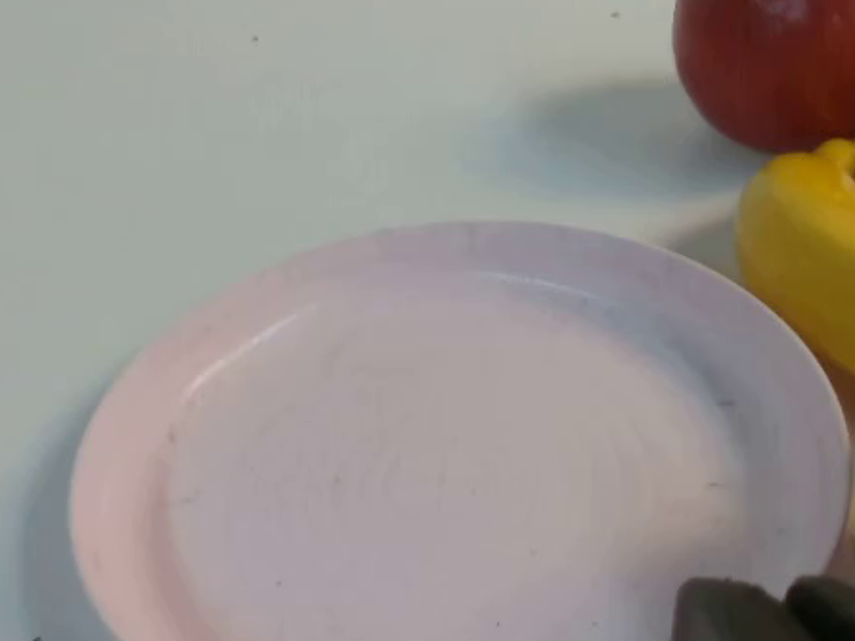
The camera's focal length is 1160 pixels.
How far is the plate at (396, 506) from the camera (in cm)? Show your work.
Physical size ≈ 18.4 cm
Edge pixels: (71, 498), (848, 498)
Apparent size = 848 − 71 = 777 px
Depth = focal length × physical size ÷ apparent size = 1160 × 18.4 ÷ 777 = 27.5 cm
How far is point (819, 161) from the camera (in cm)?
33.2
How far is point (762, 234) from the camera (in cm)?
31.9
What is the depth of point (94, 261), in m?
0.404
